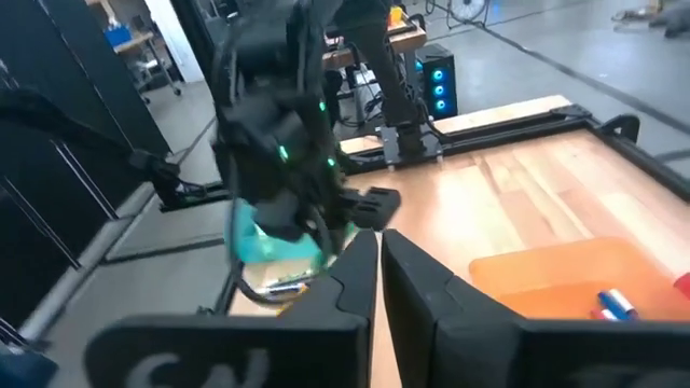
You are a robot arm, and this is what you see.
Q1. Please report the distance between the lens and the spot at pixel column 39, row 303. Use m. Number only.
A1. 2.08

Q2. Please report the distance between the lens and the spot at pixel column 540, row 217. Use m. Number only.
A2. 0.57

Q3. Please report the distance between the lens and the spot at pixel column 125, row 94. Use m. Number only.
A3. 3.40

